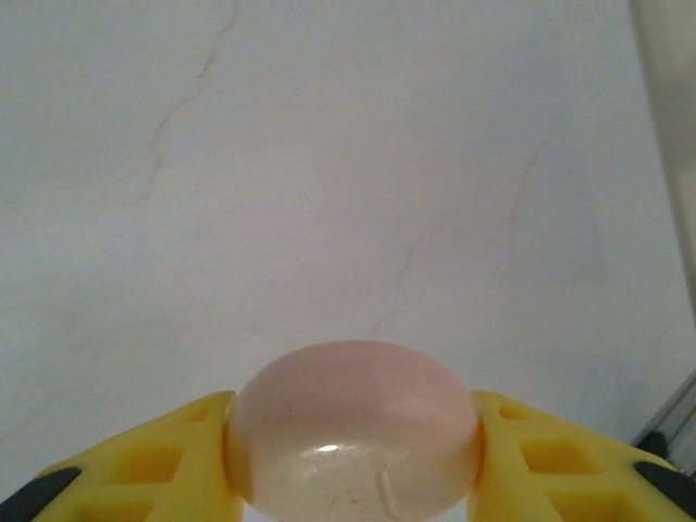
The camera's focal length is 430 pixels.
Taking depth into account, the spot at pixel (x=117, y=117) and the spot at pixel (x=11, y=182) are 2.1 inches apart.
The camera's distance to the spot at pixel (x=389, y=251) comes out to 11.1 inches.
The actual distance between the spot at pixel (x=156, y=183) and the spot at pixel (x=123, y=442) is close to 6.6 inches.
Looking at the spot at pixel (x=275, y=61) and the spot at pixel (x=101, y=122), what sits nearer the lens is the spot at pixel (x=101, y=122).
By my estimate, the spot at pixel (x=11, y=182) is 7.0 inches from the camera.
The photo places the spot at pixel (x=156, y=183) at a depth of 8.2 inches.
Measured point to point, the spot at pixel (x=101, y=122) and the spot at pixel (x=275, y=61) are 4.0 inches apart.
The photo places the spot at pixel (x=117, y=117) at a depth of 7.9 inches.
